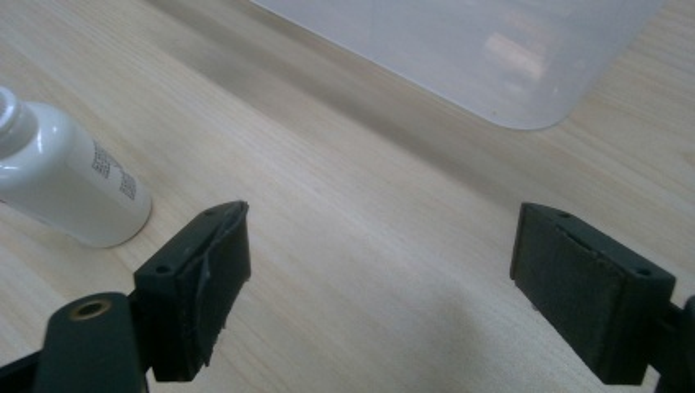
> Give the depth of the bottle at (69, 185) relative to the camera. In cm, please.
The depth is 10.8 centimetres.
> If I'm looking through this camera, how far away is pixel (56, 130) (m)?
Looks like 0.103 metres.
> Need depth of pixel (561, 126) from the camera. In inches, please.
Close to 6.3 inches.
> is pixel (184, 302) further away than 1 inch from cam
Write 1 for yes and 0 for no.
1
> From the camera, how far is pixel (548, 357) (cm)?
12.1 centimetres.
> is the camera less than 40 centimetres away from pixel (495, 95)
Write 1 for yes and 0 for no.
1
